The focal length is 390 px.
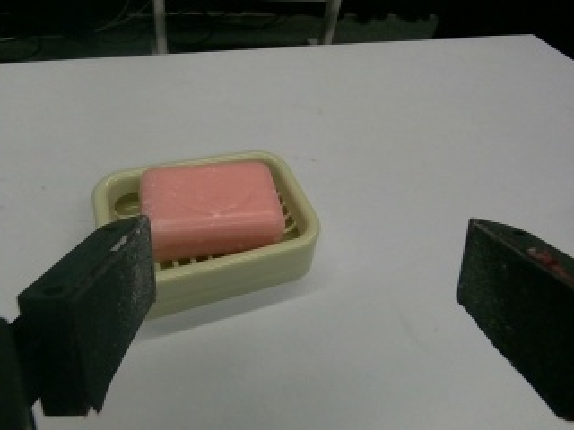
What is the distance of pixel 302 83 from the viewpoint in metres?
0.398

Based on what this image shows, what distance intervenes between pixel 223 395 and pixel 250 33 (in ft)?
6.959

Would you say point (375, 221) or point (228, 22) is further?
point (228, 22)

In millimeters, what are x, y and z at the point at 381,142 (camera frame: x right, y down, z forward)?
(84, -65, 353)

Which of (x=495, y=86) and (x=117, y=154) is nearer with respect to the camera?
(x=117, y=154)

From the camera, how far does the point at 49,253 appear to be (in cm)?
22.1

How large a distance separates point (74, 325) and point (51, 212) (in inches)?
8.38

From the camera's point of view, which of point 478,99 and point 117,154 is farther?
point 478,99

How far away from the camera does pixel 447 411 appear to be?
20.5cm

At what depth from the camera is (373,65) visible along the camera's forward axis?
1.494ft

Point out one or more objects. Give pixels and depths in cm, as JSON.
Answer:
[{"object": "pink soap", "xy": [210, 208], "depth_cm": 20.6}]

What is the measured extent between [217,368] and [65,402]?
141 millimetres

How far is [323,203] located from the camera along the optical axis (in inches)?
11.38

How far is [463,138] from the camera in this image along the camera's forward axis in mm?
382

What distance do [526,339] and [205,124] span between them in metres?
0.291

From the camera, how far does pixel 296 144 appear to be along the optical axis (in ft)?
1.083

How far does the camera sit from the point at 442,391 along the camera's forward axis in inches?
8.32

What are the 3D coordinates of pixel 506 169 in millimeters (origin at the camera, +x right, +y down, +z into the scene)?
(199, -42, 361)
